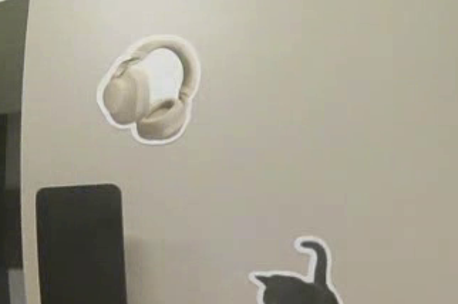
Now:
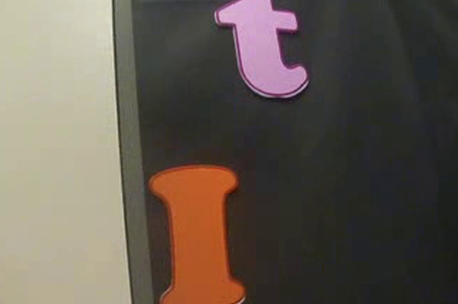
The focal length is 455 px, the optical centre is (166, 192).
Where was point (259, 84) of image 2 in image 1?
out of view
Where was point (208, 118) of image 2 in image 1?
out of view
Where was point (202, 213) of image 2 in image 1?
hidden
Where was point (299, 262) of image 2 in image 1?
out of view
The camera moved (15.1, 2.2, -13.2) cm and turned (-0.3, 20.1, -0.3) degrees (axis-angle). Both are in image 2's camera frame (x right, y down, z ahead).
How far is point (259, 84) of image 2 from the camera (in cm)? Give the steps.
Same point in image 1: out of view, so can't triangulate
Depth by eye ≈ 88.8 cm
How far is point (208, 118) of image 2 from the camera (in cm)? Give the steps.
Same point in image 1: out of view, so can't triangulate
Depth by eye ≈ 86.5 cm
